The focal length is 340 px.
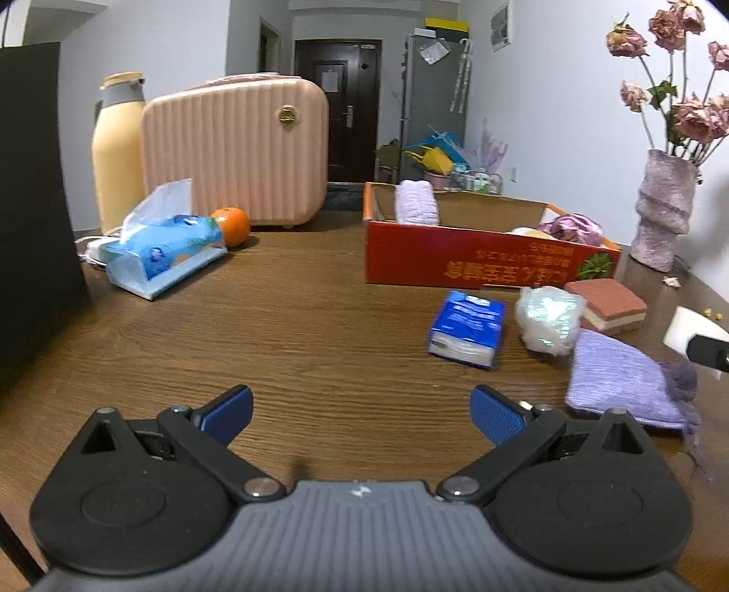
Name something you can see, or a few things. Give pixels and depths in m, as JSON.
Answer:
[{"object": "blue tissue pack", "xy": [467, 328], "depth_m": 0.255}]

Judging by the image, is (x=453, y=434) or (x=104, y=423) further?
(x=453, y=434)

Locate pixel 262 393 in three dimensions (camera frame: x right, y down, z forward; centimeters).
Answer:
(-6.9, 6.1, 22.2)

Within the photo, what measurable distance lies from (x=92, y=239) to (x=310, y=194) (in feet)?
1.447

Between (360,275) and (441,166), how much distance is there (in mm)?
2352

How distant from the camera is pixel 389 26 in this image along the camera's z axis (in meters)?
3.392

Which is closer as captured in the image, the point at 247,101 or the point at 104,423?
the point at 104,423

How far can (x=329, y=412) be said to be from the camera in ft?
0.694

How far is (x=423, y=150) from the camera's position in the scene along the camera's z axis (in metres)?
2.602

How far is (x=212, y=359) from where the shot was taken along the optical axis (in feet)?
0.812

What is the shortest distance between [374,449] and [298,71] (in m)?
4.937

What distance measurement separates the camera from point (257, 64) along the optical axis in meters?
2.637

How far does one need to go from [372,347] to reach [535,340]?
0.134 meters

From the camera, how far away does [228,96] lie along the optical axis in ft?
1.294

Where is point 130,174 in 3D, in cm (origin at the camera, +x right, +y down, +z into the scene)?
(-40.5, -22.7, 46.3)

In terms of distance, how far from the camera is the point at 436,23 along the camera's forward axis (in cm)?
224.3

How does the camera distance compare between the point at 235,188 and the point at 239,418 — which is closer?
the point at 239,418

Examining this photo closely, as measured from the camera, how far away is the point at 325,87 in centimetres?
393.1
